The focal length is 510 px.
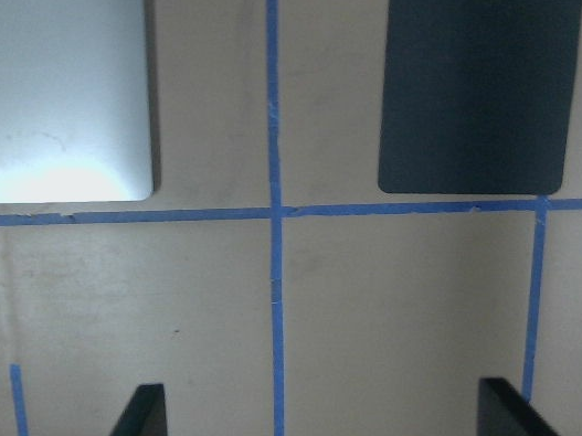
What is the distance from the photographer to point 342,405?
50.0 centimetres

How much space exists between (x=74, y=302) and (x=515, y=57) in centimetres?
44.5

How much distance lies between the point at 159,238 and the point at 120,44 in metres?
0.17

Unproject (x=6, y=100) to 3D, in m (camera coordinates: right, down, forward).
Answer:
(-0.238, -0.098, 0.422)

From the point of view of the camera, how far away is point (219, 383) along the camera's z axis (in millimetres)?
491

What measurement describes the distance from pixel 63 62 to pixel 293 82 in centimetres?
19.1

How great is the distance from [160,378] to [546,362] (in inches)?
14.48

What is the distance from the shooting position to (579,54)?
43.9cm

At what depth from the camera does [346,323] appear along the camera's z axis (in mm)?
483

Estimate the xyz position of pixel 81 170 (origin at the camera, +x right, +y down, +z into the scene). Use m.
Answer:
(-0.180, -0.041, 0.437)

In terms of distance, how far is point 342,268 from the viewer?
1.548 ft

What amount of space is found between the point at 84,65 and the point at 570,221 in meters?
0.45

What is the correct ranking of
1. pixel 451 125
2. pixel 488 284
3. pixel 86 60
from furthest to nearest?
1. pixel 488 284
2. pixel 451 125
3. pixel 86 60

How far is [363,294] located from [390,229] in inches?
2.58

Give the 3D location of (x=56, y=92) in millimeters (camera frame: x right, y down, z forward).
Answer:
(-196, -105, 423)

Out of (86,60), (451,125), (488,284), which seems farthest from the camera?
(488,284)

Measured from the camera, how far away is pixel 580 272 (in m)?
0.48

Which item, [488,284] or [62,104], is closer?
[62,104]

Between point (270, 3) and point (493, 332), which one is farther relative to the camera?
point (493, 332)

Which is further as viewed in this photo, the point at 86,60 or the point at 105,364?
the point at 105,364

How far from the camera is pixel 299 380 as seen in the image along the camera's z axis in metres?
0.49

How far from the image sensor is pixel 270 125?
1.454ft

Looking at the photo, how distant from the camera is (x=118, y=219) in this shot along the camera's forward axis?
45.5cm
